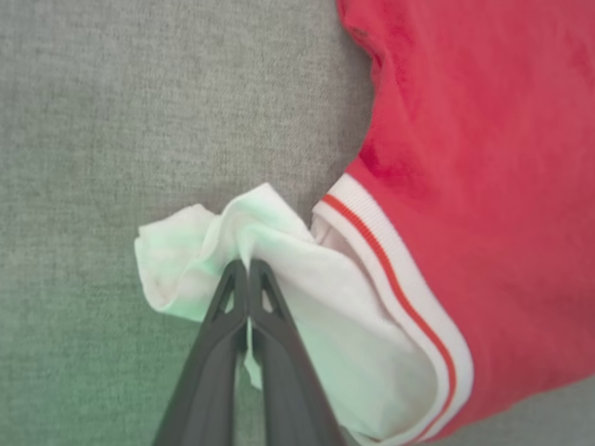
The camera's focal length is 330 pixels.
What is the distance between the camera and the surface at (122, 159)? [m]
around 0.100 m
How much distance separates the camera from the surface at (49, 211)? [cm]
around 9.2 cm
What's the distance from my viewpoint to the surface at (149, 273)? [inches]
around 3.8 in
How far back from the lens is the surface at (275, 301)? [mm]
around 84 mm
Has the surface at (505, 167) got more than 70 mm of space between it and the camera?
yes
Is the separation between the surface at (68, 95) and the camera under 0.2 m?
yes
